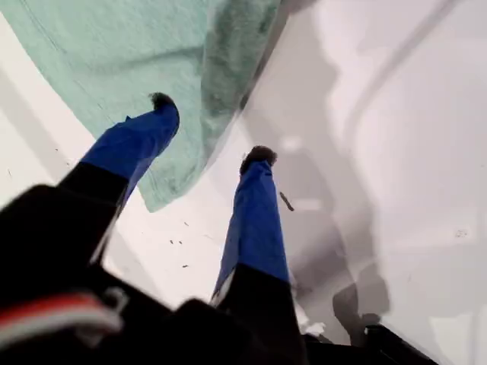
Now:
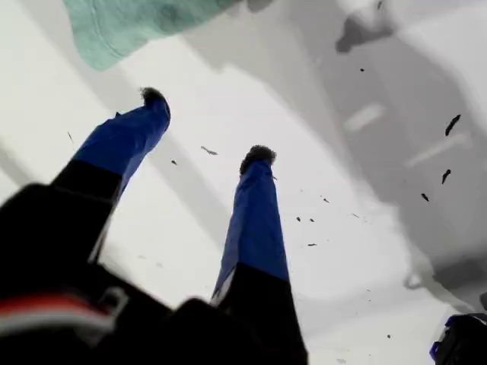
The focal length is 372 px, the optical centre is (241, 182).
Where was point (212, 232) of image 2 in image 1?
[114, 249]
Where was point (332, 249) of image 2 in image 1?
[200, 260]
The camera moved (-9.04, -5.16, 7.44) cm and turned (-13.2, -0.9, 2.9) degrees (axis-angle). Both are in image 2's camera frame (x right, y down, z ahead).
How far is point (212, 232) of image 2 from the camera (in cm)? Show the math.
Same point in image 1: (114, 249)
Lens distortion: small
Corrected for the turn = (114, 249) rotated by (13.2, 0.9, -2.9) degrees = (124, 169)
Parallax in x = 124 − 212 = -88 px
Pixels from centre = 124 − 241 = -117 px
Depth = (focal length × move right − pixels from centre × move ahead) ÷ parallax = (372 × (-9.04) − (-117) × 7.44) ÷ (-88) = (-3362.88 − (-870.48)) ÷ (-88) = -2492.4 ÷ (-88) = 28.3 cm
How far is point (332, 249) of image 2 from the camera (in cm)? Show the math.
Same point in image 1: (200, 260)
Lens distortion: small
Corrected for the turn = (200, 260) rotated by (13.2, 0.9, -2.9) degrees = (209, 175)
Parallax in x = 209 − 332 = -123 px
Pixels from centre = 209 − 241 = -32 px
Depth = (focal length × move right − pixels from centre × move ahead) ÷ parallax = (372 × (-9.04) − (-32) × 7.44) ÷ (-123) = (-3362.88 − (-238.08)) ÷ (-123) = -3124.8 ÷ (-123) = 25.4 cm
